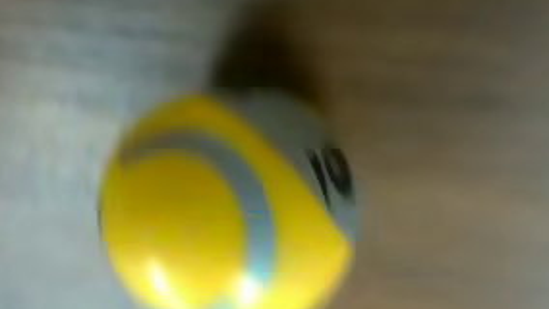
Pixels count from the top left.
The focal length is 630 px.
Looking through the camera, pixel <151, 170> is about 12 centimeters away.
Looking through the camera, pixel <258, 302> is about 12 centimeters away.
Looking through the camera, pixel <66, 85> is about 18 centimeters away.
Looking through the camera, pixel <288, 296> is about 12 centimeters away.
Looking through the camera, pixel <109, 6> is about 16 centimeters away.
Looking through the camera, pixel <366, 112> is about 16 centimeters away.
